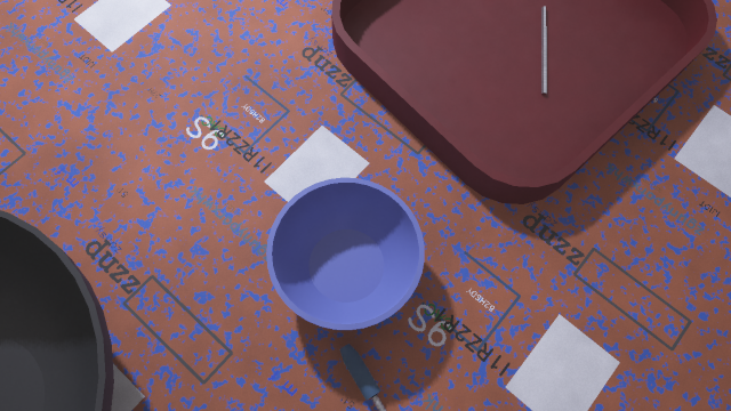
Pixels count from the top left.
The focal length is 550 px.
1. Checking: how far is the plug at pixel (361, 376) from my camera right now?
Approx. 30.2 centimetres.
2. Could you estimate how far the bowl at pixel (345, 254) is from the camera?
Approx. 33.2 centimetres.
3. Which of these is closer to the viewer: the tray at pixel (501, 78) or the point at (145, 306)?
The point at (145, 306).
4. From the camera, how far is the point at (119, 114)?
Approx. 36.7 centimetres.
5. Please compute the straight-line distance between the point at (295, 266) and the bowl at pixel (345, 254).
Approx. 3.1 centimetres.
